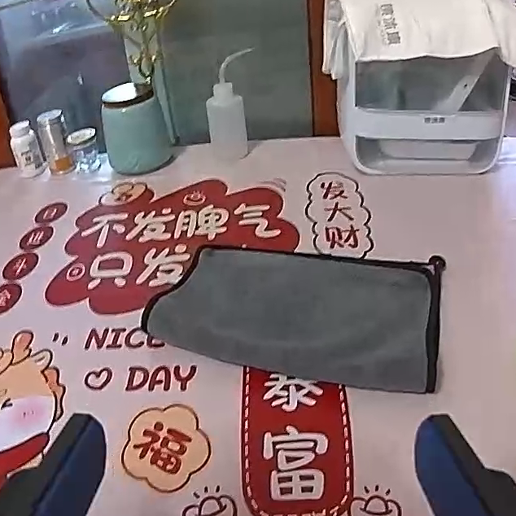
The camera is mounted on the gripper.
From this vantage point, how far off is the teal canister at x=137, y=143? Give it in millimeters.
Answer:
775 millimeters.
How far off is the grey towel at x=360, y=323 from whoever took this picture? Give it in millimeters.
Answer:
505 millimeters.
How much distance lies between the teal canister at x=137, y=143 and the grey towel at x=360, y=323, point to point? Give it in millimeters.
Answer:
488 millimeters.
